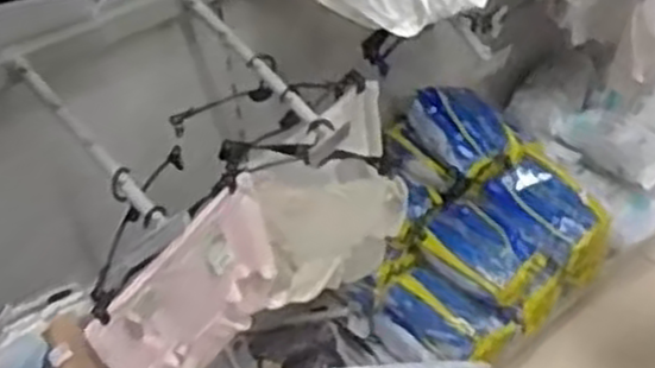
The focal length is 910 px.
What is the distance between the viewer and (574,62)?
2.208 meters

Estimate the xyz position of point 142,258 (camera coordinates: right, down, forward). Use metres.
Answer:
(-0.233, 0.098, 1.241)

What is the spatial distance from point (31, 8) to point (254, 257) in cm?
45.8

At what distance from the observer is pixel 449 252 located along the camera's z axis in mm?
1781

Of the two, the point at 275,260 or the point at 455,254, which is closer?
the point at 275,260

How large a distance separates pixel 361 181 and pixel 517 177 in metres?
0.510

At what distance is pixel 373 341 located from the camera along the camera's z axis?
1909mm

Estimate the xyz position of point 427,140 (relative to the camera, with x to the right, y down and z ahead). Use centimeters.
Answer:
(21.2, -9.2, 193.4)

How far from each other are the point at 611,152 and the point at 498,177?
0.339 meters

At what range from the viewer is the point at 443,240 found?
72.53 inches

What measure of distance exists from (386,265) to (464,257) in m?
0.168

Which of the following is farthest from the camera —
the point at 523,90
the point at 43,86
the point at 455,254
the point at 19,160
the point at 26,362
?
the point at 523,90

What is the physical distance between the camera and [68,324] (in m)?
1.237

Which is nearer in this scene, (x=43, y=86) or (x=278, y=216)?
(x=43, y=86)

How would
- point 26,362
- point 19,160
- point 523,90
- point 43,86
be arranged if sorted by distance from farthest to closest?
1. point 523,90
2. point 19,160
3. point 43,86
4. point 26,362

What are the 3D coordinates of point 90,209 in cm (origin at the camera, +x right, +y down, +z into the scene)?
(-37.7, 4.5, 159.2)

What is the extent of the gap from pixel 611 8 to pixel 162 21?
105.8 cm

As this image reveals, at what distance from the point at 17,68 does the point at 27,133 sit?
0.137 meters

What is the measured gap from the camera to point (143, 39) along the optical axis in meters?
1.497

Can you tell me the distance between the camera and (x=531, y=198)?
183.4 centimetres

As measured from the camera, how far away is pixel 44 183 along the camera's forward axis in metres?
1.514

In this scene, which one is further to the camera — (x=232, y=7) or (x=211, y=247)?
(x=232, y=7)

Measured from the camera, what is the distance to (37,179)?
4.931 feet
